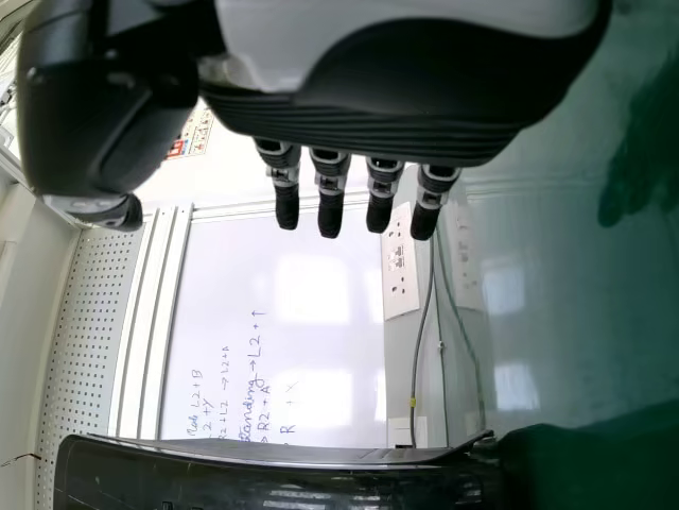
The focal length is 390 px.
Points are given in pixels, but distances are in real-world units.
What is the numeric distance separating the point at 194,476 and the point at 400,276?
1.806ft

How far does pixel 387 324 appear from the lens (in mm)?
662

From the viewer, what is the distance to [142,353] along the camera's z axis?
0.698 m

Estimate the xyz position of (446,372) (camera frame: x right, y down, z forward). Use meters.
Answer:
(0.143, 0.218, 0.565)

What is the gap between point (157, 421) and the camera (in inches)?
24.81

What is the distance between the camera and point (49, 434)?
22.99 inches

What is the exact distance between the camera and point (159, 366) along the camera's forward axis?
68.3 centimetres

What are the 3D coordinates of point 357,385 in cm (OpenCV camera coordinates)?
(0.7, 27.0, 64.9)

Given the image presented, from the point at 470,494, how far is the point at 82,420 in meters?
0.808

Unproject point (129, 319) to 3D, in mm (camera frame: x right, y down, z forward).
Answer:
(-478, 190, 736)

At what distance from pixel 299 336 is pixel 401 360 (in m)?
0.203

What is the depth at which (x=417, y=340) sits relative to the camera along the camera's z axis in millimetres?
612

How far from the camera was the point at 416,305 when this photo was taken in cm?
64.1

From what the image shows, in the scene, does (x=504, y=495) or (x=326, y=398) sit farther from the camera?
(x=326, y=398)

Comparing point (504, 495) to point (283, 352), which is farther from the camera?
point (283, 352)

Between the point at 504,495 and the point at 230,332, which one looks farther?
the point at 230,332

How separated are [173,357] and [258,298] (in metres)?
0.215

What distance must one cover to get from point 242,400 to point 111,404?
28.0 centimetres

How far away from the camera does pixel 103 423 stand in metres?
0.607

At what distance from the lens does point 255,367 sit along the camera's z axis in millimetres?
686

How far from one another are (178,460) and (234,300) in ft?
2.017
